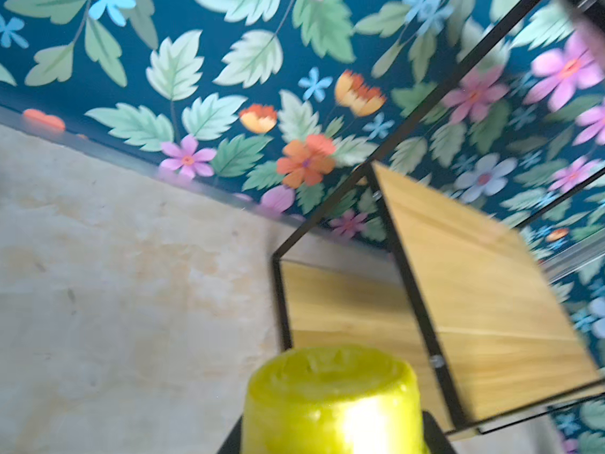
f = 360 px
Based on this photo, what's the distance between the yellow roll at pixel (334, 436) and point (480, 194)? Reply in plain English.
Approximately 549 millimetres.
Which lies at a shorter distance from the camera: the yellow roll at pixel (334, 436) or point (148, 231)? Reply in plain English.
The nearer one is the yellow roll at pixel (334, 436).
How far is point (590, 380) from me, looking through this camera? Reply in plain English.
Roughly 341 millimetres from the viewpoint.
